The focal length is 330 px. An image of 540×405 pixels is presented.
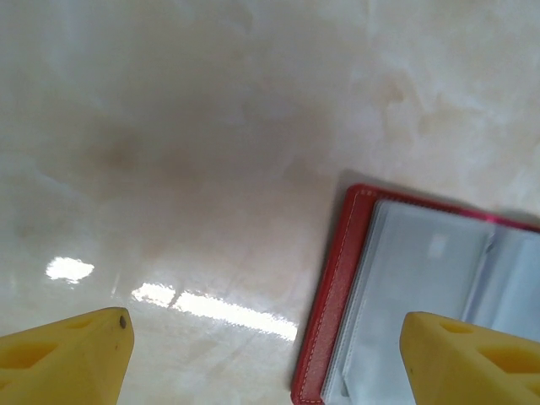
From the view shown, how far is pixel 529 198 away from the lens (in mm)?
166

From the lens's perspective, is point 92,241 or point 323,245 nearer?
point 92,241

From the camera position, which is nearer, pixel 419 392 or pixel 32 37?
pixel 419 392

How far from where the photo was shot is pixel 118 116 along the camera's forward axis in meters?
0.117

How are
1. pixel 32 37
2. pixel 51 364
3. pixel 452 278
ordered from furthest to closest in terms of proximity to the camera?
pixel 452 278 → pixel 32 37 → pixel 51 364

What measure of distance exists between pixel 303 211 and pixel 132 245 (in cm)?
6.9

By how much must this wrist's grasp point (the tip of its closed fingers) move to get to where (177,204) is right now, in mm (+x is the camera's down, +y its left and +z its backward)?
(-35, 34, -33)

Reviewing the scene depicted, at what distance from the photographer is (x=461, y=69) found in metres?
0.144

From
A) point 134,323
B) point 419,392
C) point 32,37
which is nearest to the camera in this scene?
point 419,392

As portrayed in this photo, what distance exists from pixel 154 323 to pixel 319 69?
12.1 centimetres

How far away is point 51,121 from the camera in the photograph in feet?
0.368

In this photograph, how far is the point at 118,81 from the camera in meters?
0.114

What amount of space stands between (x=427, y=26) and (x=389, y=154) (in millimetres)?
55

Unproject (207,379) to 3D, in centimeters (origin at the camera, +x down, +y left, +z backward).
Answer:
(7.6, 2.5, -14.4)

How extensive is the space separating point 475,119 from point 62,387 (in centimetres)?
17.7

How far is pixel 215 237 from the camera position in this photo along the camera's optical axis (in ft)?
0.435

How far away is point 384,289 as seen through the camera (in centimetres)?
14.8

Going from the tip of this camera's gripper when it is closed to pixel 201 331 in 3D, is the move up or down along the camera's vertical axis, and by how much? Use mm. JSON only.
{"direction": "down", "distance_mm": 18}

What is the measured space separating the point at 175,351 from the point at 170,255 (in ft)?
0.138

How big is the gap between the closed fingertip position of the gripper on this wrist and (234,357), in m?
0.062

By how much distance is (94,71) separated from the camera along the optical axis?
11.2 centimetres

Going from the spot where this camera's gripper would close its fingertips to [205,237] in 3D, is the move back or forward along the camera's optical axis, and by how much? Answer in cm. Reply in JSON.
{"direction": "forward", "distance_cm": 3.8}

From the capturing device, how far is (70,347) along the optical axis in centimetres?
6.7

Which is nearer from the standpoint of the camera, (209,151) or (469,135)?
(209,151)

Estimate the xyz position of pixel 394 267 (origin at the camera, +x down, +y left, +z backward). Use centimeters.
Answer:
(2.8, -5.8, -14.8)

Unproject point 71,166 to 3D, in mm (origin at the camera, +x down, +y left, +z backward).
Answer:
(-14, 68, -116)

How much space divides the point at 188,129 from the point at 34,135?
0.169 feet
